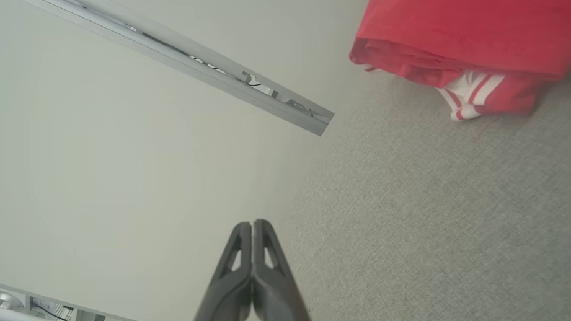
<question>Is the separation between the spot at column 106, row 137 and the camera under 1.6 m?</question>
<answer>Yes</answer>
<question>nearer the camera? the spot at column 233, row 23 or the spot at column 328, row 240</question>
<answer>The spot at column 328, row 240</answer>
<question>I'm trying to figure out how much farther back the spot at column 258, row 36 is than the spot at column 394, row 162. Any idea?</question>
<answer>0.426 m</answer>
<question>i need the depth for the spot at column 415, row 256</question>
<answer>0.231 m</answer>
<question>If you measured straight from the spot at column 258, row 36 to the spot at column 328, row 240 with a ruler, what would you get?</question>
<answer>0.548 m</answer>
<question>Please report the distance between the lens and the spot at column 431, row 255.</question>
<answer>0.220 m</answer>
